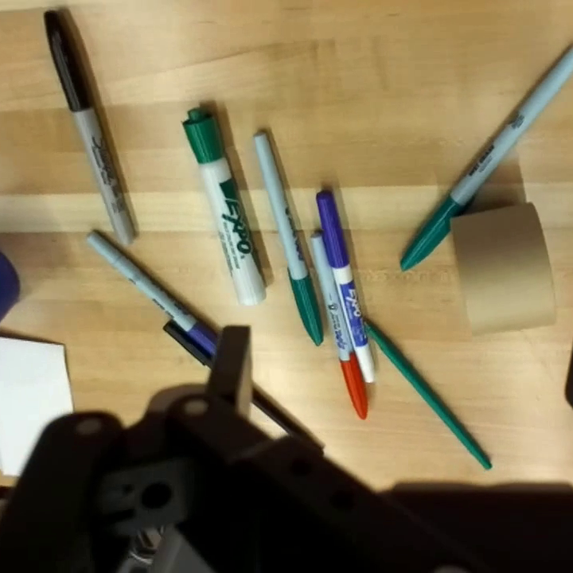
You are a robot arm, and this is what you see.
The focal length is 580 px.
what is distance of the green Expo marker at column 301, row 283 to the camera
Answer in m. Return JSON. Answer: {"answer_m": 0.360}
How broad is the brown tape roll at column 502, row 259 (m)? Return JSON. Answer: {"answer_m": 0.041}
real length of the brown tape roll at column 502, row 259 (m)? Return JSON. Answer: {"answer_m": 0.061}
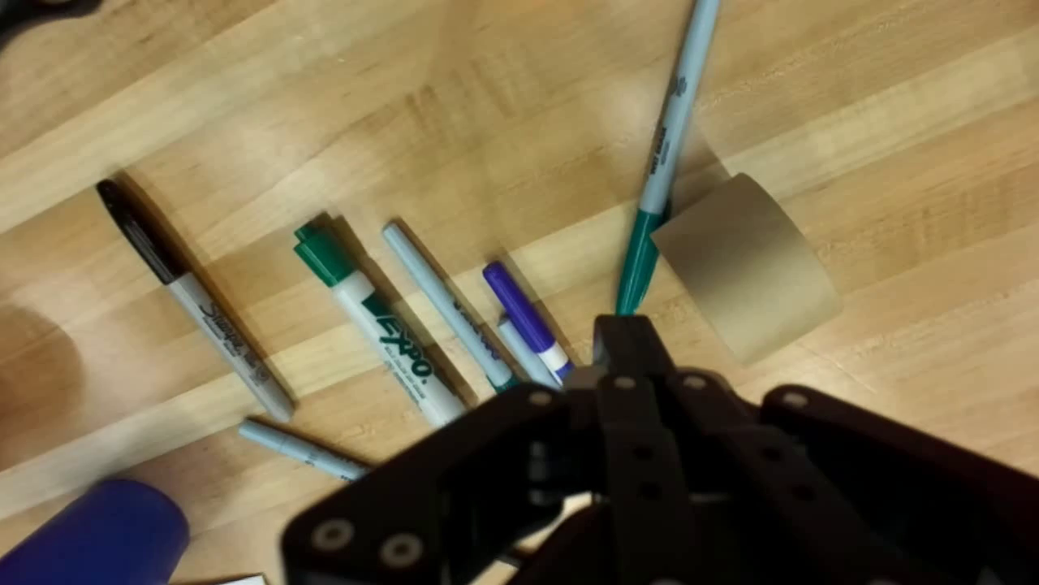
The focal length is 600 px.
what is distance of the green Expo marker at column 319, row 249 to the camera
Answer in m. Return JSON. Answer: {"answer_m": 0.258}
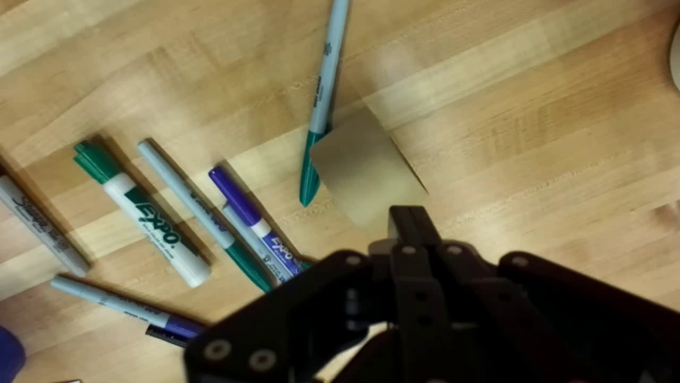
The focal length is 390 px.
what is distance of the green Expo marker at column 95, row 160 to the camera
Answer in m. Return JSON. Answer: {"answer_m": 0.247}
